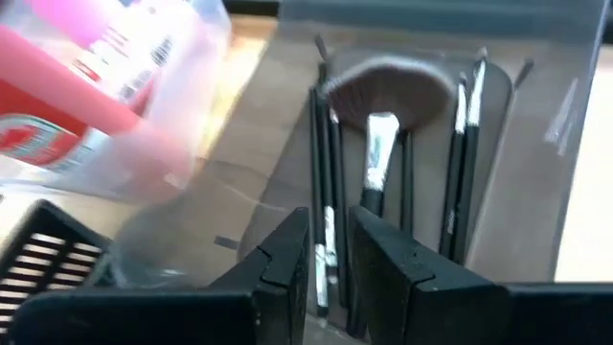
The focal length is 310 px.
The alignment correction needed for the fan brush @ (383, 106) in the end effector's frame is 0.039 m right and 0.025 m up.
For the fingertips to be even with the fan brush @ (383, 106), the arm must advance 0.101 m.
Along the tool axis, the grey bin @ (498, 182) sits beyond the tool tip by 0.057 m.
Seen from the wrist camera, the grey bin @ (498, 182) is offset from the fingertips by 0.093 m right.
